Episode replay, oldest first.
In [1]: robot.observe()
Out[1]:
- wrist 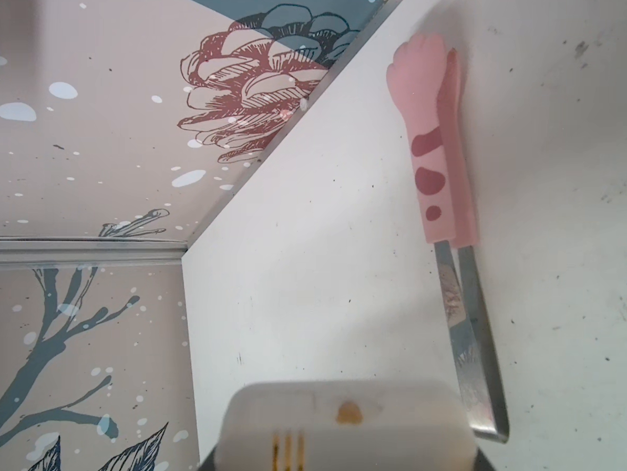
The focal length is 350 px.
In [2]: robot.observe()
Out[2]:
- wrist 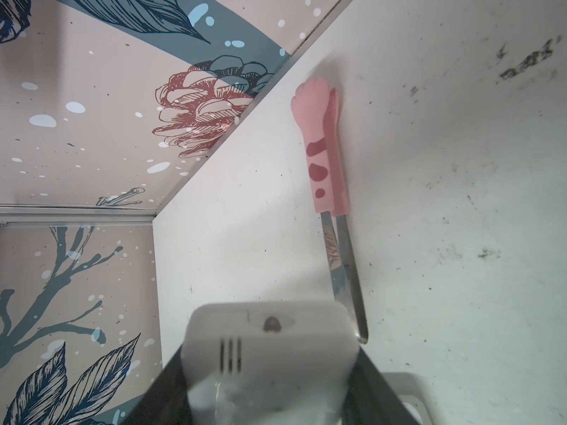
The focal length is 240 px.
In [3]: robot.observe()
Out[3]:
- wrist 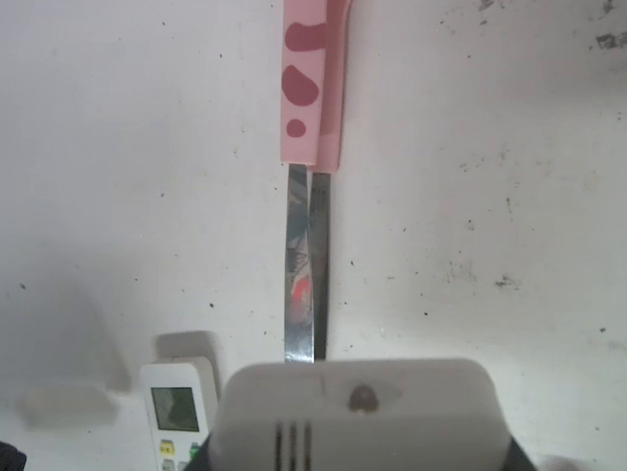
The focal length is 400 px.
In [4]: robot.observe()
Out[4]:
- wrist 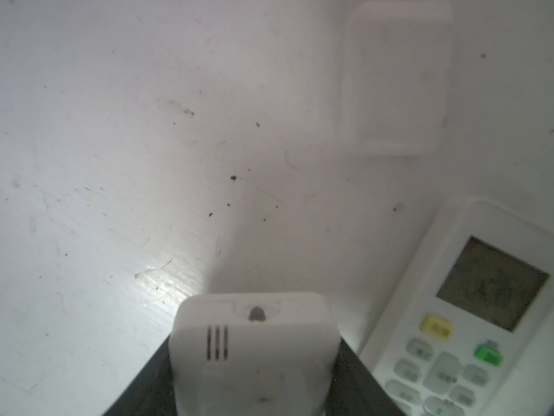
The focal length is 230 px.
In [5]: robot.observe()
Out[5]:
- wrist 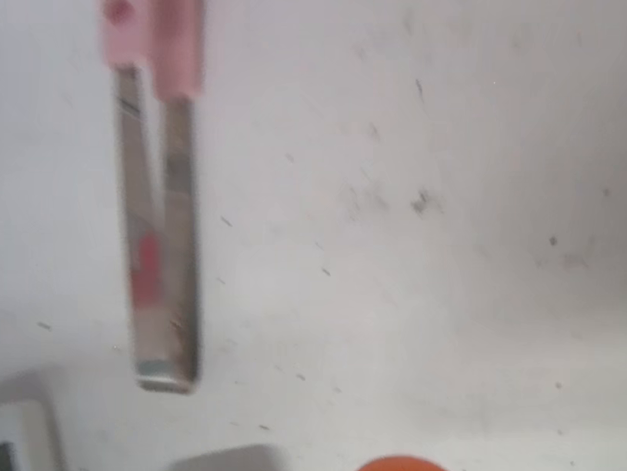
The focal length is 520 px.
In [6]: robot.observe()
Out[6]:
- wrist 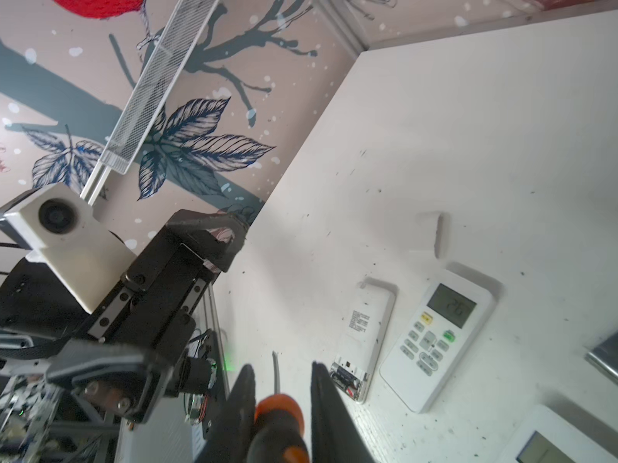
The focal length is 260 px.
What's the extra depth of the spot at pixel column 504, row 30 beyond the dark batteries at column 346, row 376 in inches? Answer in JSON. {"result_in": 2.2}
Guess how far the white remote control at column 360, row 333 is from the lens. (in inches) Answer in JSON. {"result_in": 13.0}
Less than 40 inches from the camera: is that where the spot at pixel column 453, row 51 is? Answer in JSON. {"result": true}
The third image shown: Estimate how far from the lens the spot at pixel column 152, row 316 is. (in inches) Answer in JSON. {"result_in": 12.2}
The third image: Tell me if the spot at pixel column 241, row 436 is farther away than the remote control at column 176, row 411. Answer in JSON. {"result": false}
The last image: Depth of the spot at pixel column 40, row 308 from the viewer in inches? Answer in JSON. {"result_in": 7.6}
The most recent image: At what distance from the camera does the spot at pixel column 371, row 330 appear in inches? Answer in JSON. {"result_in": 12.7}
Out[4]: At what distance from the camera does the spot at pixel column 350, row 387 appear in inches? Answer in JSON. {"result_in": 2.7}
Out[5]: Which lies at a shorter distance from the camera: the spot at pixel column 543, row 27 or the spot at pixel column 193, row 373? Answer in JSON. {"result": "spot at pixel column 543, row 27"}
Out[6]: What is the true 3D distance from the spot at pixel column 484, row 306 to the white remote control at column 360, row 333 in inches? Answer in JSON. {"result_in": 5.2}
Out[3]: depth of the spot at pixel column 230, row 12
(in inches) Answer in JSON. {"result_in": 9.8}
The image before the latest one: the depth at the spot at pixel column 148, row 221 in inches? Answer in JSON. {"result_in": 8.6}
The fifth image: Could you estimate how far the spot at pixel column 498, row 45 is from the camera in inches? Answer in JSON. {"result_in": 6.7}
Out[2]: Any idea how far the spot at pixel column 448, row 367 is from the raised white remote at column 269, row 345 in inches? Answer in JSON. {"result_in": 7.1}
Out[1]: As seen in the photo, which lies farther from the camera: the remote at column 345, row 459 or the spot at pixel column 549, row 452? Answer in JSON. {"result": "spot at pixel column 549, row 452"}
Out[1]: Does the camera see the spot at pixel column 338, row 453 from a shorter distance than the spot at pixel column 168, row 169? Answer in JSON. {"result": true}
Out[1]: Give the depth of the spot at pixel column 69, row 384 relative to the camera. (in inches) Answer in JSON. {"result_in": 25.5}
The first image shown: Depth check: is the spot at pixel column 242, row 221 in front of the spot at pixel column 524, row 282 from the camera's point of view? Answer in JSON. {"result": false}
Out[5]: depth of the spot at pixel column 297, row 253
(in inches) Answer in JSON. {"result_in": 7.8}
